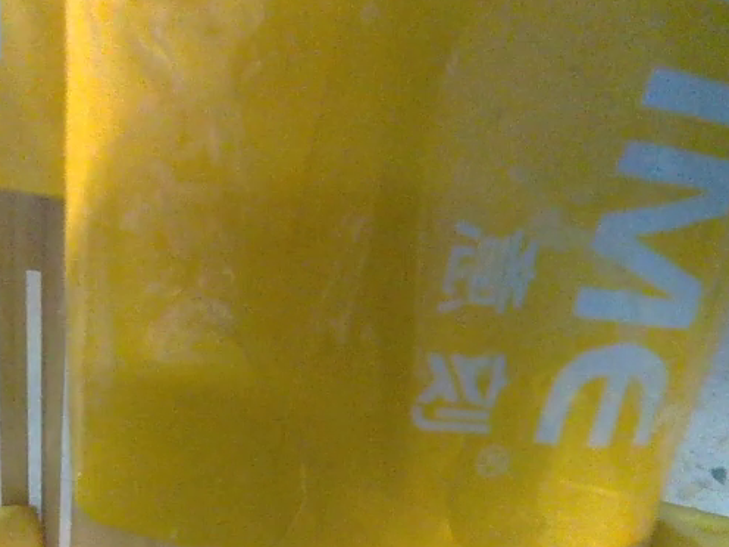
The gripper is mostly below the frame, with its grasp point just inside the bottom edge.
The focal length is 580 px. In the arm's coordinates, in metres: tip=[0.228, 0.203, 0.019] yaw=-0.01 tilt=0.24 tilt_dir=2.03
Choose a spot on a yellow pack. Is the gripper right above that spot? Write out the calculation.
Yellow pack: at (412, 218)
Going straight down, the gripper lands at: (323, 532)
Gap right in the picture: about 0.011 m
Gap up in the picture: about 0.051 m
Picture right, in the arm's axes = (cos(yaw), sin(yaw)) = (cos(-0.01), sin(-0.01)) = (1.000, -0.010)
Picture up, in the arm's axes = (-sin(yaw), cos(yaw)) = (0.010, 1.000)
Move = gap right * picture right + gap up * picture up = 0.011 * (1.000, -0.010) + 0.051 * (0.010, 1.000) = (0.012, 0.051) m
Goal = tip + move = (0.228, 0.203) + (0.012, 0.051) = (0.240, 0.254) m
Distance to move = sqrt(0.012^2 + 0.051^2) = 0.052 m
Lined up (within 0.02 m)? 0.052 >= 0.02, so no
